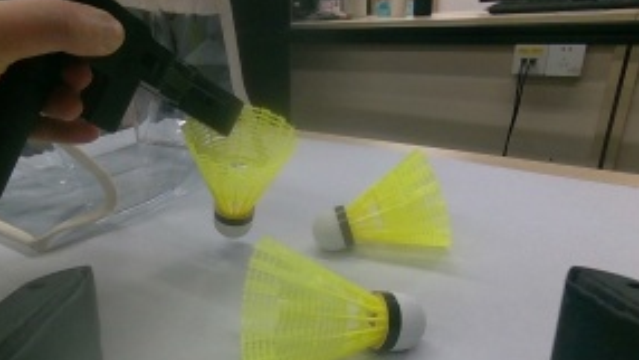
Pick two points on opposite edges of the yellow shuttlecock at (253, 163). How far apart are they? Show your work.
Real span ≈ 5.5 cm
Endpoints: (206, 180), (292, 150)
Span in the image = √((292 - 206)² + (180 - 150)²) = 91 px
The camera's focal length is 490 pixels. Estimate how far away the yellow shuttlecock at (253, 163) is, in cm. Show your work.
Depth = focal length · real span / span in the image = 490 · 5.5 / 91 = 29.6 cm
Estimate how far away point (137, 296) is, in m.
0.279
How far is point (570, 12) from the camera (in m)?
1.273
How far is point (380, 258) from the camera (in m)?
0.301
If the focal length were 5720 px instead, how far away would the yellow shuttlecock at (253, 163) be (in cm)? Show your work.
Depth = focal length · real span / span in the image = 5720 · 5.5 / 91 = 345.7 cm
